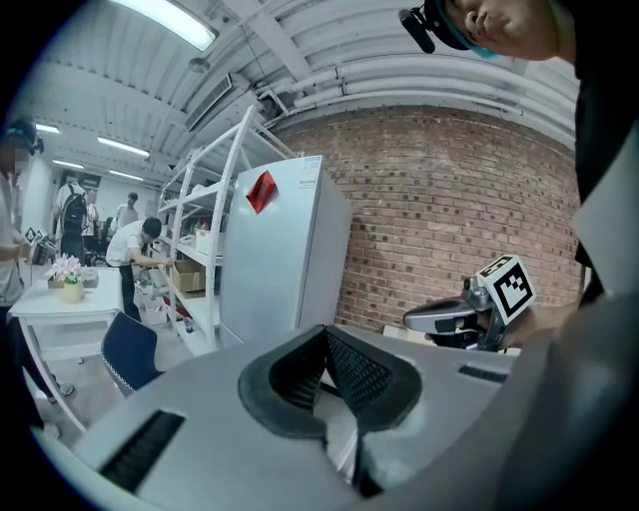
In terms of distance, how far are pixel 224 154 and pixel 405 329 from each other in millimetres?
1899

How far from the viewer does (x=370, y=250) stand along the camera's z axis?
3.225ft

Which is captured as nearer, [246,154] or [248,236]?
[248,236]

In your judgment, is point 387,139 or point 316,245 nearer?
point 316,245

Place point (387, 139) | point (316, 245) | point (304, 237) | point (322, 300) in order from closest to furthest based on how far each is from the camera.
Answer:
point (304, 237)
point (316, 245)
point (322, 300)
point (387, 139)

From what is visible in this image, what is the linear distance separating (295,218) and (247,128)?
2.363ft

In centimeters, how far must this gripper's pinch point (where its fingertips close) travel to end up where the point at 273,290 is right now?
48.9

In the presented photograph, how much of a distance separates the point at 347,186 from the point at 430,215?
2.015 ft

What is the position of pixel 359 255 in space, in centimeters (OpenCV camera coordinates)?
(25.9, 1.0, 101.4)

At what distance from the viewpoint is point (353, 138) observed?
1.06 m

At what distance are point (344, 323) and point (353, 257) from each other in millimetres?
485

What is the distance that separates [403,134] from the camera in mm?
890

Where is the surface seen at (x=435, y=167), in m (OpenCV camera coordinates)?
(0.776, -0.592, 0.802)

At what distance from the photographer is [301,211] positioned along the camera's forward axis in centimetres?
51.2

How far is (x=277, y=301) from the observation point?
540 millimetres

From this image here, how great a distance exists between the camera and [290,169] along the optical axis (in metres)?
0.54

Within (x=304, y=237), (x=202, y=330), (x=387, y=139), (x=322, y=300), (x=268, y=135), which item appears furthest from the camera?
(x=202, y=330)

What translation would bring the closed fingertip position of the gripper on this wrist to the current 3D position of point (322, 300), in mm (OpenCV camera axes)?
(-4, 187, 632)

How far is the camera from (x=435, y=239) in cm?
80.9

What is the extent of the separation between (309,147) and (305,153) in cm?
7.1

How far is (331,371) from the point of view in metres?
0.09

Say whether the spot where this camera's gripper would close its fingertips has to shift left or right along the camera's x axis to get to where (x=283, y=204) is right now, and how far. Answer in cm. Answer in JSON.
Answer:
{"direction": "left", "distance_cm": 15.5}

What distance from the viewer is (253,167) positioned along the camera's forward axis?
1.24m

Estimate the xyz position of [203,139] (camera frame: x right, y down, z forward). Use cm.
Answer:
(-169.2, -163.2, 149.7)

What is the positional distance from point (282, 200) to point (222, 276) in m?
0.52

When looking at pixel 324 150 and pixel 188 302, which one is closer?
pixel 188 302

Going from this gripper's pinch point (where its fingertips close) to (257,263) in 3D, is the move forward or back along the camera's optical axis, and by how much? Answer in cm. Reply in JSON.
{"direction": "forward", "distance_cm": 48.0}
